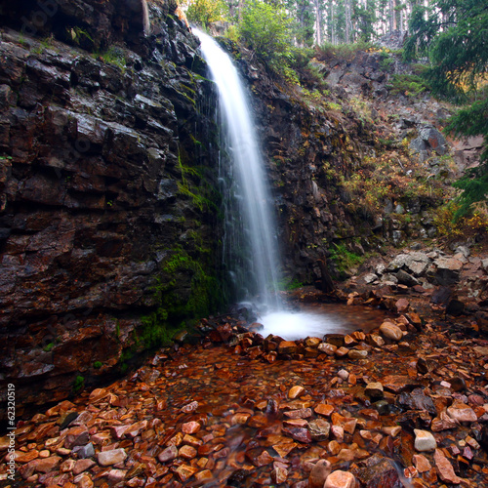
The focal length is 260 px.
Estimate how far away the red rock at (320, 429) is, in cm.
285.5
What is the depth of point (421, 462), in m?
2.391
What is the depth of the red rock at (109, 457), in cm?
272.5
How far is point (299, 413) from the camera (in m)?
3.182
